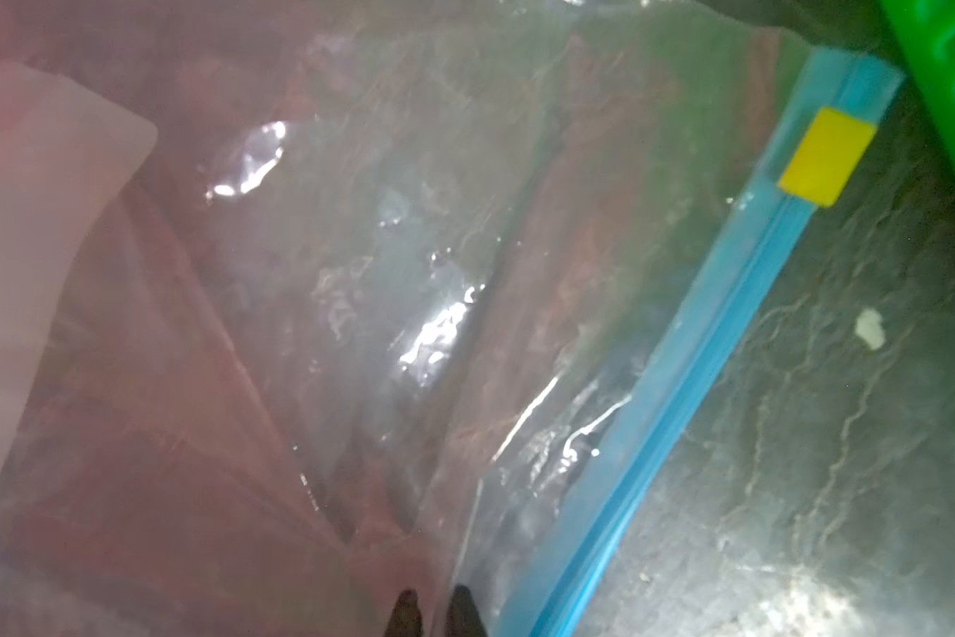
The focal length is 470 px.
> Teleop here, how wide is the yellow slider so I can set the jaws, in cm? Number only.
1.1
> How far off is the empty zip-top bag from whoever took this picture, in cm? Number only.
10.8
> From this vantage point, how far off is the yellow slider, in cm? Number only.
9.5
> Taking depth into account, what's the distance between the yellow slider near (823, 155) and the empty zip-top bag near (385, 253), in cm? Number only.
9.2
